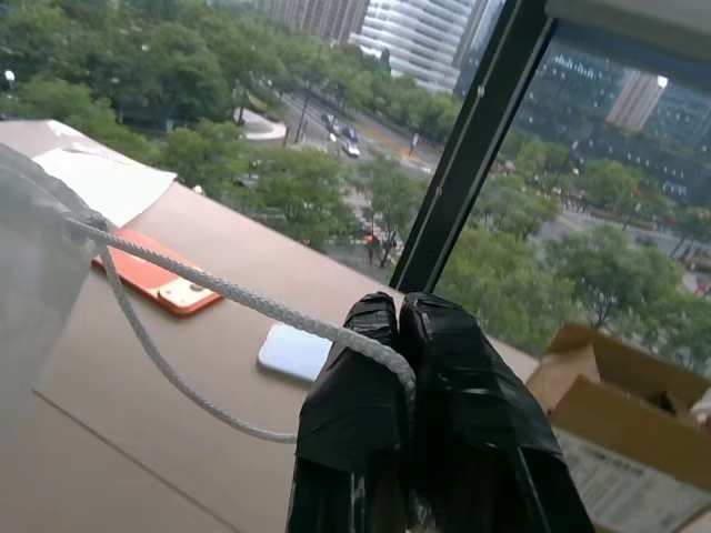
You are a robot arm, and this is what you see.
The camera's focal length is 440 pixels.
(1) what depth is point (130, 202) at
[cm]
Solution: approx. 62.5 cm
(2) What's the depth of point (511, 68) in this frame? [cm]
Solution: approx. 72.8 cm
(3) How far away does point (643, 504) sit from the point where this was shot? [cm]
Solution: approx. 34.4 cm
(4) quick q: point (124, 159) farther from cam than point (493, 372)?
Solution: yes
